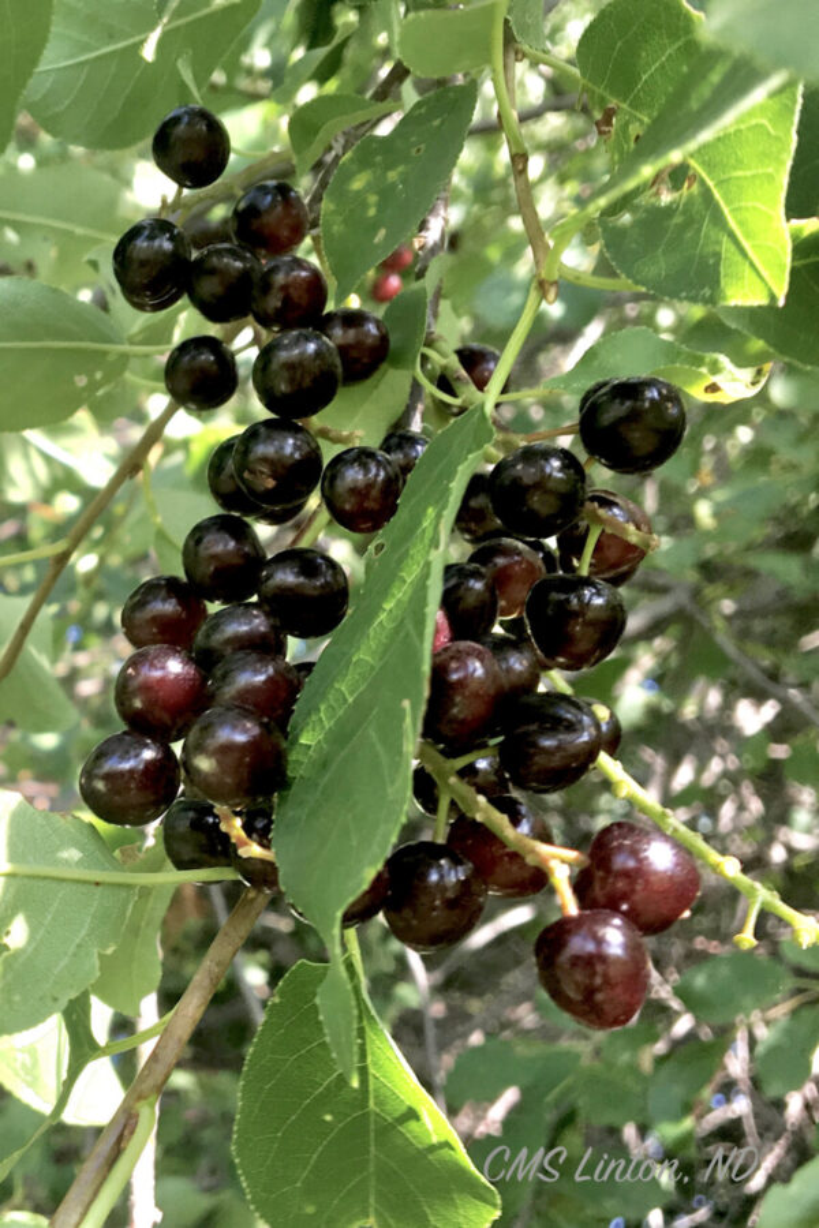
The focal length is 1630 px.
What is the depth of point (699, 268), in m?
0.131
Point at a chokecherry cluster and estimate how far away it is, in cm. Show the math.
Pixel: (305, 598)
Edges: (154, 141), (584, 1021)
Size in pixels = sqrt((584 - 154)**2 + (1021 - 141)**2) = 979 px
Physical size ~ 8.7 cm
Depth = focal length * physical size / size in pixels = 1630 * 8.7 / 979 = 14.5 cm
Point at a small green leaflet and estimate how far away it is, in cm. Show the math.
Pixel: (369, 712)
Edges: (341, 1067), (462, 418)
Size in pixels = sqrt((462 - 341)**2 + (1067 - 418)**2) = 660 px
Physical size ~ 4.8 cm
Depth = focal length * physical size / size in pixels = 1630 * 4.8 / 660 = 11.9 cm
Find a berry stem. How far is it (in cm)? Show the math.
Pixel: (493, 815)
Edges: (418, 756), (579, 865)
Size in pixels = sqrt((579 - 418)**2 + (865 - 756)**2) = 194 px
Physical size ~ 1.6 cm
Depth = focal length * physical size / size in pixels = 1630 * 1.6 / 194 = 13.4 cm
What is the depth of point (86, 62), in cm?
18.3
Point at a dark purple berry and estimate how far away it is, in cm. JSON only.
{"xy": [594, 968], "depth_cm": 13.3}
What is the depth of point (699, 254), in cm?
13.1
